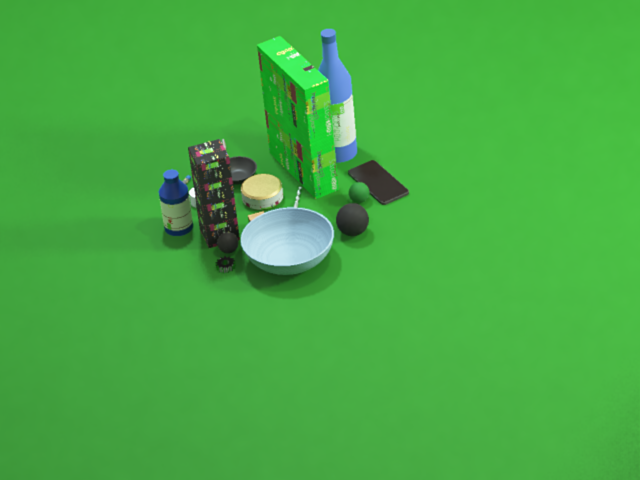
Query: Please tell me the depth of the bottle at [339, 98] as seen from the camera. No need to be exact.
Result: 456 centimeters
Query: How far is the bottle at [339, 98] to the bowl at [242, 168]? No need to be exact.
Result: 27 centimeters
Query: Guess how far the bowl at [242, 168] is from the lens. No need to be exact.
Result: 466 centimeters
